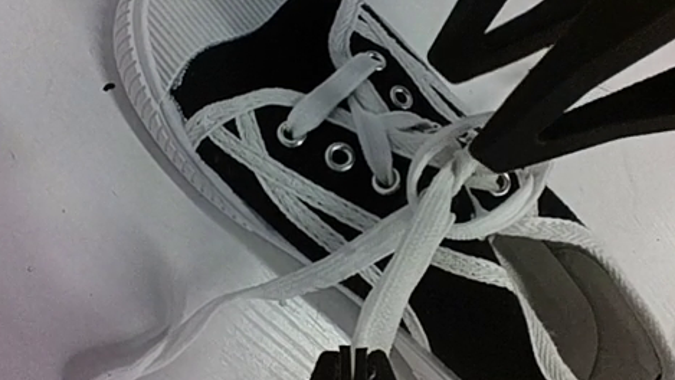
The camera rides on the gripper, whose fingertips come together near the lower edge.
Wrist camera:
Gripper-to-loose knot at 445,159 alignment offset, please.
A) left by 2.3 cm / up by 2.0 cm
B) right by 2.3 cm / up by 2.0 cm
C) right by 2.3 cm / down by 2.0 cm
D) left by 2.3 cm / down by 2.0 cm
B
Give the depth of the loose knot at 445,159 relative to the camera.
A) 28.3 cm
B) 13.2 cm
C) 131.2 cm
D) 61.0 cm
B
